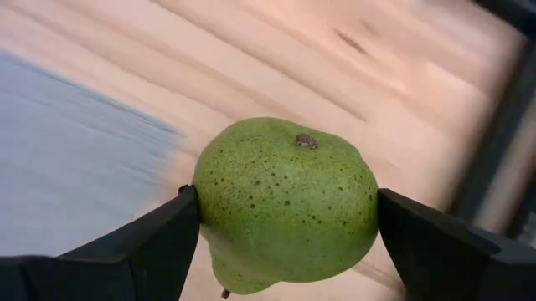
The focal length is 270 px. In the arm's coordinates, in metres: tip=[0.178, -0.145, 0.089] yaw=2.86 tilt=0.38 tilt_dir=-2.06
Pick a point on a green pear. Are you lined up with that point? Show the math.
Green pear: pixel (285, 201)
Going straight down, the gripper lands at: (292, 198)
Offset right in the picture ≈ -0.006 m
Offset up in the picture ≈ 0.002 m
Picture right, in the arm's axes = (cos(yaw), sin(yaw)) = (cos(2.86), sin(2.86)) = (-0.961, 0.278)
Picture up, in the arm's axes = (-sin(yaw), cos(yaw)) = (-0.278, -0.961)
Move = offset right · picture right + offset up · picture up = -0.006 · (-0.961, 0.278) + 0.002 · (-0.278, -0.961) = (0.005, -0.004) m
Goal = tip + move = (0.178, -0.145) + (0.005, -0.004) = (0.183, -0.149) m
Length of the move = √(0.005² + (-0.004)²) = 0.006 m
Lined up (within 0.02 m)? 0.006 < 0.02, so yes
